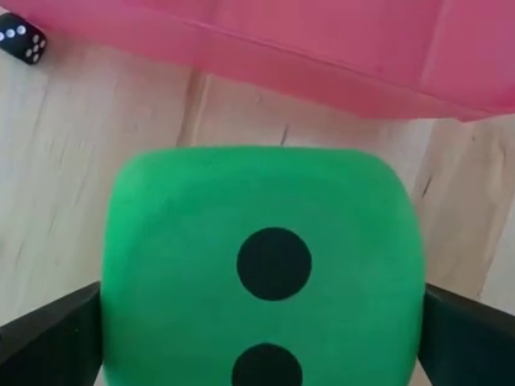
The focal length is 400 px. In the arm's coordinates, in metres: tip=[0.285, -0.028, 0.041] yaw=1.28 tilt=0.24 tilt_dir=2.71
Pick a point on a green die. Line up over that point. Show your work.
Green die: pixel (263, 297)
Going straight down, the gripper lands at: (260, 294)
Offset right in the picture ≈ -0.001 m
Offset up in the picture ≈ 0.005 m
Picture right, in the arm's axes = (cos(yaw), sin(yaw)) = (cos(1.28), sin(1.28)) = (0.287, 0.958)
Picture up, in the arm's axes = (-sin(yaw), cos(yaw)) = (-0.958, 0.287)
Move = offset right * picture right + offset up * picture up = -0.001 * (0.287, 0.958) + 0.005 * (-0.958, 0.287) = (-0.005, 0.000) m
Goal = tip + move = (0.285, -0.028) + (-0.005, 0.000) = (0.280, -0.028) m
Distance to move = sqrt((-0.005)^2 + 0.000^2) = 0.005 m
Already lined up (within 0.02 m)? 0.005 < 0.02, so yes
